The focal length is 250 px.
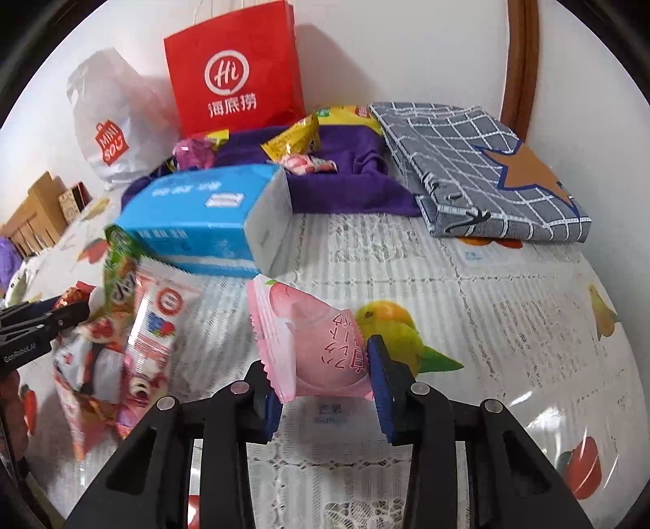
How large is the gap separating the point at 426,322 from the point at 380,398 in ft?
0.276

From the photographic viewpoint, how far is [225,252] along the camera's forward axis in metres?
0.157

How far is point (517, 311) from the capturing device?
0.484 feet

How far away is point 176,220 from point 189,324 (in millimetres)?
73

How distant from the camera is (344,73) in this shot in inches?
14.50

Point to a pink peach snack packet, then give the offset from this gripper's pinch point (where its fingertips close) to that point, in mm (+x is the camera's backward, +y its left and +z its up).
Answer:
(313, 346), offset (30, 8, 8)

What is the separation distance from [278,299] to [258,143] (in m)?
0.363

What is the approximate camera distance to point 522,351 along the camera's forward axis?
0.126m

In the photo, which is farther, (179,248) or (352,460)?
(179,248)

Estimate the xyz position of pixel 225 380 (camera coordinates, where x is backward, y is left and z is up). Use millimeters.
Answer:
(-127, 60, -59)

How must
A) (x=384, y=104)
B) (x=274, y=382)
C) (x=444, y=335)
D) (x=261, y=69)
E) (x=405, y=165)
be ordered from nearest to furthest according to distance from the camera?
(x=274, y=382), (x=444, y=335), (x=405, y=165), (x=261, y=69), (x=384, y=104)

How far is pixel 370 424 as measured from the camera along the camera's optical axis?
0.353 ft

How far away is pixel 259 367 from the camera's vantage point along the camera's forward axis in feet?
0.292

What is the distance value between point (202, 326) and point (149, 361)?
0.057 meters

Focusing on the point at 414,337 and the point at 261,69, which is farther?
the point at 261,69

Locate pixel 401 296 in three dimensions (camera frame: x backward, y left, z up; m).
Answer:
(-0.164, -0.049, -0.013)

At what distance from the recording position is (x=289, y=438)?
0.343 ft

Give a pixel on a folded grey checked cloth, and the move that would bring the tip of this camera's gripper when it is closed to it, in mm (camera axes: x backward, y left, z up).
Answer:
[479, 171], offset (-128, -191, 172)

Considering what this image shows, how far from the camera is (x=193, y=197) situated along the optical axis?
159 millimetres
